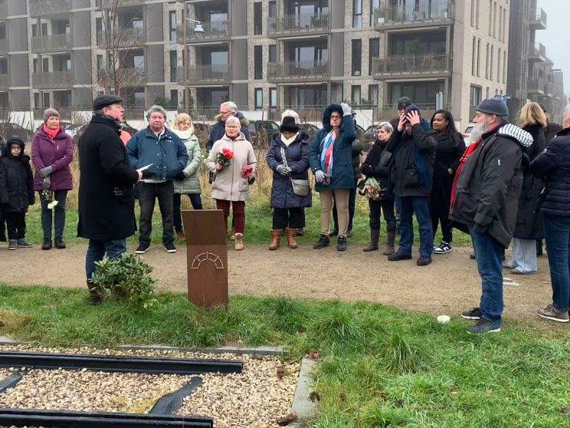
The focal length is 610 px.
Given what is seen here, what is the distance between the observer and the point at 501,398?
414 cm

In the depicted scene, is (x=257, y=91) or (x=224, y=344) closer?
(x=224, y=344)

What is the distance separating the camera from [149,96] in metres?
48.7

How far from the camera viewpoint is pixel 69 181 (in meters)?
9.55

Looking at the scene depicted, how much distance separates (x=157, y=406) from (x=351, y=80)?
38.2 m

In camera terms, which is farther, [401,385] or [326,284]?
[326,284]

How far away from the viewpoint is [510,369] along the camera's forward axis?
4.63 meters

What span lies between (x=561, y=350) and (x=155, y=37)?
47422 mm

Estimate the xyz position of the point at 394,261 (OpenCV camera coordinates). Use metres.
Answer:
(1.51, 0.66, 8.45)

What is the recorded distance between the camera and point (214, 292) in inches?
241

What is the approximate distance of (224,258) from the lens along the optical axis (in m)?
6.10

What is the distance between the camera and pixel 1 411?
425 centimetres

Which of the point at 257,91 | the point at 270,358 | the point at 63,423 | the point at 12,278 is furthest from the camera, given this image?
the point at 257,91

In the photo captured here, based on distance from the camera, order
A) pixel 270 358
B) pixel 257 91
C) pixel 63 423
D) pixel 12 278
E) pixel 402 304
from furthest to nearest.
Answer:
pixel 257 91, pixel 12 278, pixel 402 304, pixel 270 358, pixel 63 423

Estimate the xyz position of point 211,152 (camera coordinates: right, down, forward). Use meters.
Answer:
(-1.10, -0.93, 9.20)

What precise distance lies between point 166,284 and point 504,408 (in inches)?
179

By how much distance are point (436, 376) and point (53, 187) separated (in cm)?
698

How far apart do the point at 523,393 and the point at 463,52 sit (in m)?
37.2

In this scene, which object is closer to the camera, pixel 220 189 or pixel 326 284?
pixel 326 284

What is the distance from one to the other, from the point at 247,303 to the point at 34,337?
81.7 inches

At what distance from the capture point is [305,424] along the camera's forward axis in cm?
406

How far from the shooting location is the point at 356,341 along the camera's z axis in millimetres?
5267

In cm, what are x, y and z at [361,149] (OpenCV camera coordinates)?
(117, -100, 933)
